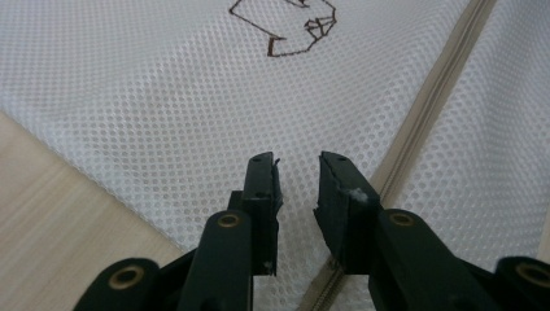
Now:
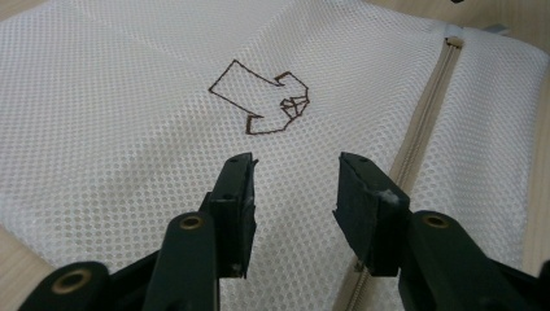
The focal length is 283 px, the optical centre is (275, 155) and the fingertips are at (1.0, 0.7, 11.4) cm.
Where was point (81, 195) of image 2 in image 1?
[105, 110]
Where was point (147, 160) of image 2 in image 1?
[167, 79]
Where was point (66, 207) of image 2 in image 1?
[91, 121]
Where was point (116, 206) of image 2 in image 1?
[139, 123]
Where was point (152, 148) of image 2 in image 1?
[173, 68]
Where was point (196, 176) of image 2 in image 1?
[217, 98]
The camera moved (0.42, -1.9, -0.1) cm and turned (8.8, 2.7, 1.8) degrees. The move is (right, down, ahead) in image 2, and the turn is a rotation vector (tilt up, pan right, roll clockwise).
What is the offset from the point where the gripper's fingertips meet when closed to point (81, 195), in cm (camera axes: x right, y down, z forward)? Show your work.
Same point in image 1: (105, 110)
Lens distortion: small
Without the rotation = (105, 110) rotated by (-8.8, -2.7, -1.8) degrees = (88, 159)
Shift in y = 159 − 195 = -36 px
Pixels from centre = 159 − 155 = 4 px
Depth = (focal length × move down − pixels from centre × move ahead) / shift = (283 × (-1.9) − 4 × (-0.1)) / (-36) = (-537.7 − (-0.4)) / (-36) = -537.3 / (-36) = 14.9 cm
Right of the camera = (x − centre x) × depth / focal length = (81 − 275) × 14.9 / 283 = -10.2 cm
Down from the camera = (y − centre y) × depth / focal length = (195 − 155) × 14.9 / 283 = 2.1 cm
From the fingertips = (right, down, depth) − fingertips = (-10.2, 2.1, 14.9) − (1.0, 0.7, 11.4) = (-11.2, 1.4, 3.5) cm
Between the fingers? no
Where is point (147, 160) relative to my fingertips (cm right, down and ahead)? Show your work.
Same point in image 1: (167, 79)
Lens distortion: small
Without the rotation = (167, 79) rotated by (-8.8, -2.7, -1.8) degrees = (153, 127)
Shift in y = 127 − 160 = -33 px
Pixels from centre = 127 − 155 = -28 px
Depth = (focal length × move down − pixels from centre × move ahead) / shift = (283 × (-1.9) − (-28) × (-0.1)) / (-33) = (-537.7 − 2.8) / (-33) = -540.5 / (-33) = 16.4 cm
Right of the camera = (x − centre x) × depth / focal length = (147 − 275) × 16.4 / 283 = -7.4 cm
Down from the camera = (y − centre y) × depth / focal length = (160 − 155) × 16.4 / 283 = 0.3 cm
From the fingertips = (right, down, depth) − fingertips = (-7.4, 0.3, 16.4) − (1.0, 0.7, 11.4) = (-8.4, -0.4, 5.0) cm
Between the fingers? no
